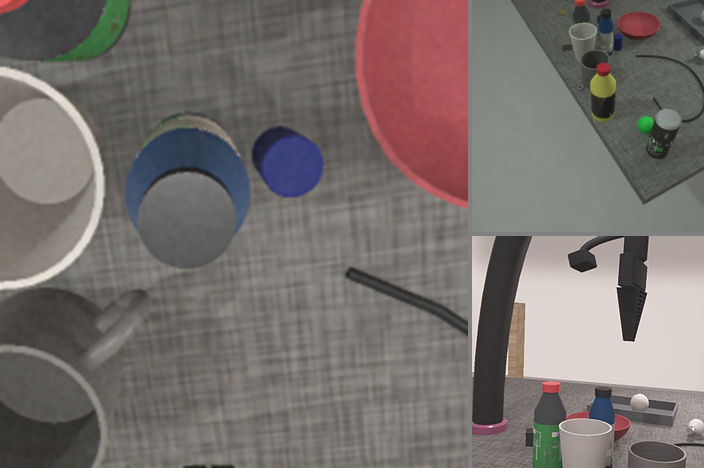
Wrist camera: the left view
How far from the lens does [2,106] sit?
0.323 m

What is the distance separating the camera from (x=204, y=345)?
379 mm

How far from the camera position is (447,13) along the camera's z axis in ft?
1.126

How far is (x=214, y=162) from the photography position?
0.235 metres

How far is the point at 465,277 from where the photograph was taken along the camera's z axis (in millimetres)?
379

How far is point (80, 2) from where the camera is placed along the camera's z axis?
0.221m

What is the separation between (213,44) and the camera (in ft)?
1.125

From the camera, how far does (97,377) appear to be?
30.7cm
